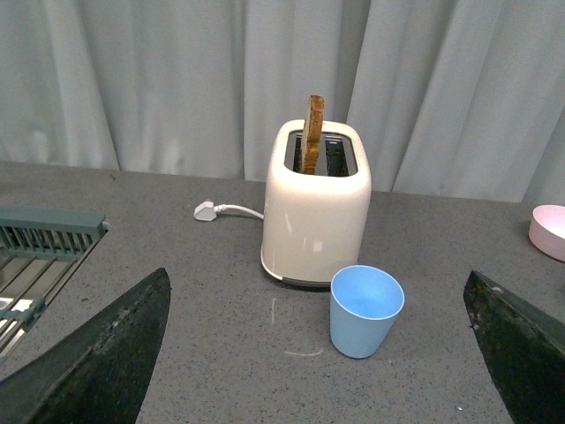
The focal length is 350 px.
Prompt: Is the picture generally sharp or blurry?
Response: Generally sharp

Prompt: Pick the nearer of the surface at [84, 392] and the surface at [58, 153]. Format: JSON
Response: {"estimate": "surface at [84, 392]"}

Prompt: I'm wondering how far the grey rack near [40, 252] is from the surface at [58, 153]. Use centimeters. Format: JSON
Response: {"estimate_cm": 25.7}

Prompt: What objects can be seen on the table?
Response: Toaster with plug, blue cup, grey-green rack, pink item

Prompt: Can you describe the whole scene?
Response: A cream toaster with a brown item sticking out of its slot stands on a dark grey speckled surface, with its white cord and plug lying to the left and a light blue cup in front. A grey-green slatted rack is partly visible at the left edge, and a pink object is cut off at the right edge. Pale grey panels or curtains form the background, and dark gripper fingers reach in from both sides.

